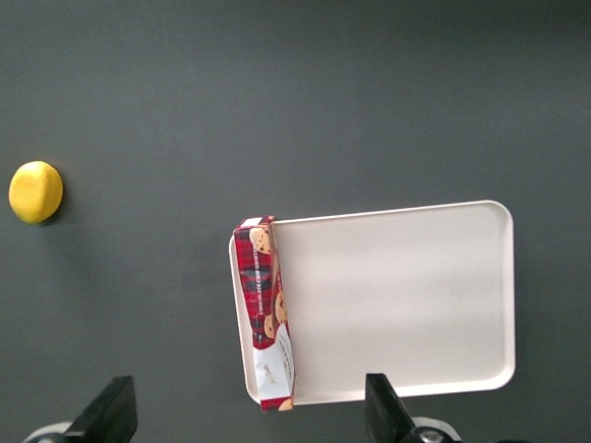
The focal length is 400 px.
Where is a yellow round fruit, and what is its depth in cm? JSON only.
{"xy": [35, 192], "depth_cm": 49.9}
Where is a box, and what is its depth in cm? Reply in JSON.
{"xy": [270, 310], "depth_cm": 45.3}
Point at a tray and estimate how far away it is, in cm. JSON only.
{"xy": [395, 295], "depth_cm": 53.0}
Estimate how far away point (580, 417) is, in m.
0.546
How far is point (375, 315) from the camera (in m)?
0.534
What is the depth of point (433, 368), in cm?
53.9
